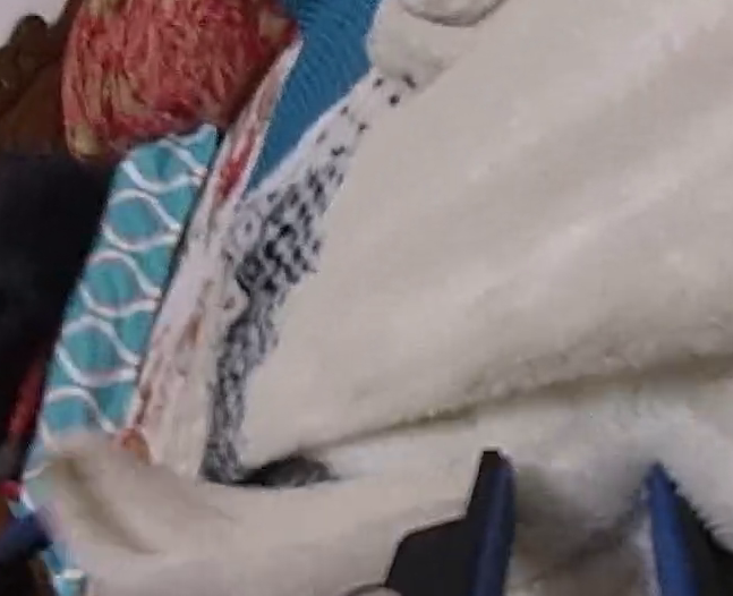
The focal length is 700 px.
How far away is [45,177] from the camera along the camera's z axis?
40.74 inches

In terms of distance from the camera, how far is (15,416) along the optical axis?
935 millimetres

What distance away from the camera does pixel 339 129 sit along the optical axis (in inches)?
15.97

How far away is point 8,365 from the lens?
0.94 meters

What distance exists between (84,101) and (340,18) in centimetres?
75.9

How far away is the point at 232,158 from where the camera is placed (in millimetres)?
910

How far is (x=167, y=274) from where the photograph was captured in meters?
1.00

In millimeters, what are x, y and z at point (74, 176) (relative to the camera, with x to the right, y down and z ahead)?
(-480, -189, 1046)

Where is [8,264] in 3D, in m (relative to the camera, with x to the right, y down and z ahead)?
(-0.559, -0.052, 0.973)

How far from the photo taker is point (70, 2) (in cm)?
138.4

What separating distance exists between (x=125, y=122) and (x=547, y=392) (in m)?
1.14

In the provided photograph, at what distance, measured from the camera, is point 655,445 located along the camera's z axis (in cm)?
11.1

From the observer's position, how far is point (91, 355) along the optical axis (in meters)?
0.95

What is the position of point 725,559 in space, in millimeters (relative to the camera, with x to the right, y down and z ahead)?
(48, 37, 83)

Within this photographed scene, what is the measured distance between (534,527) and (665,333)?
4.7 cm
